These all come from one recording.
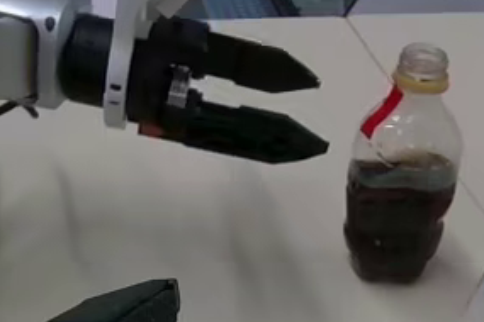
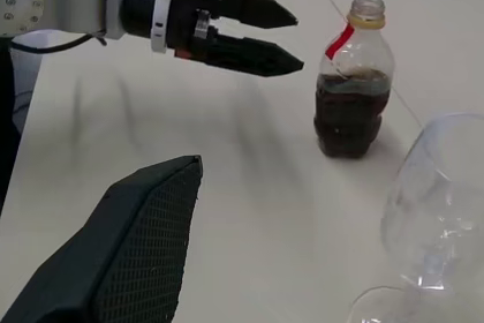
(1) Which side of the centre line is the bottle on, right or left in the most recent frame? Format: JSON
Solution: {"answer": "right"}
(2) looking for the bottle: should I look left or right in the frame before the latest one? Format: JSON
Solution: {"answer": "right"}
